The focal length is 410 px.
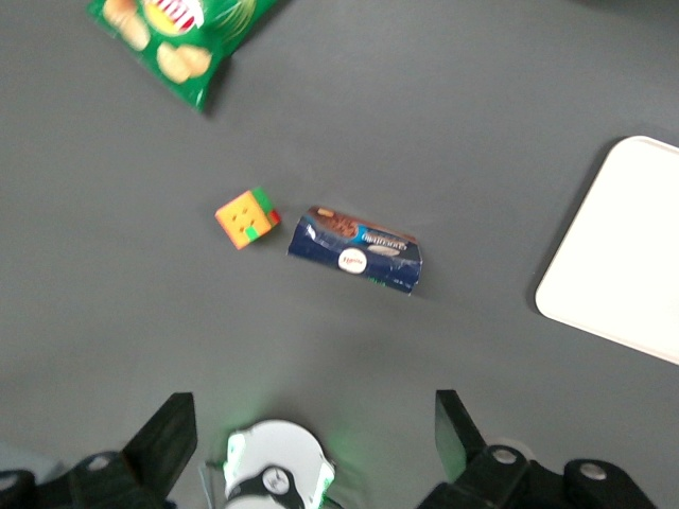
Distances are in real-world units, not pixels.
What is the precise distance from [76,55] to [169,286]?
0.306m

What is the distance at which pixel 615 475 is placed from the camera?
0.305 ft

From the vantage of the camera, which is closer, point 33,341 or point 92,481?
point 92,481

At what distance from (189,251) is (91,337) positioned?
0.224 meters

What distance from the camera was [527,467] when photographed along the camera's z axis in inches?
3.93

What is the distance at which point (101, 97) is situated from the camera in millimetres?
504

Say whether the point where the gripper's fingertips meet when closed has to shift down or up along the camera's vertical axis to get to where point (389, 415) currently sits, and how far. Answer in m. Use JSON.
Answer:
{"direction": "down", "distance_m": 0.174}

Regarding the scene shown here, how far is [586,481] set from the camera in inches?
3.62

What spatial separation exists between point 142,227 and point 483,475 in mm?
557

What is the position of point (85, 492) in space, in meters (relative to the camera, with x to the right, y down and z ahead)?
(-0.058, 0.052, 0.092)

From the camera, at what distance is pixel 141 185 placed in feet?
1.758

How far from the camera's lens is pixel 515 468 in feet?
0.324

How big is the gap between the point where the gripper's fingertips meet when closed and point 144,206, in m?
0.471

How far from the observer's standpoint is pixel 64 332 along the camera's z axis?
24.63 inches

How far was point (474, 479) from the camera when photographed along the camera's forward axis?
3.66 inches

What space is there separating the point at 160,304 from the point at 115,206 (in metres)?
0.150

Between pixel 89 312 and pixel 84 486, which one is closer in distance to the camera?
pixel 84 486

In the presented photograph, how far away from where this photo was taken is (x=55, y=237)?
1.869 ft

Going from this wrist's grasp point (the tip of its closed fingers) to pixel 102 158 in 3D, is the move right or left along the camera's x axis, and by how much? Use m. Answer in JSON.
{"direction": "left", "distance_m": 0.299}

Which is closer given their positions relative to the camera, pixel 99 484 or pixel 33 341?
pixel 99 484

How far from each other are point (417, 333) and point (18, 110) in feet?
1.932

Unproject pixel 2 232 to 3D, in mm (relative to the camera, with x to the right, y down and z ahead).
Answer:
(-478, -38, 575)

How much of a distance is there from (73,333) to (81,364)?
2.11 inches

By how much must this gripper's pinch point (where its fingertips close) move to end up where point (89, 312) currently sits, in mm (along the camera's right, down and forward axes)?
(-364, 25, 444)

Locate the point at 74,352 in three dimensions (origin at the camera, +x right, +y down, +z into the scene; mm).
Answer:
(-416, 144, 635)
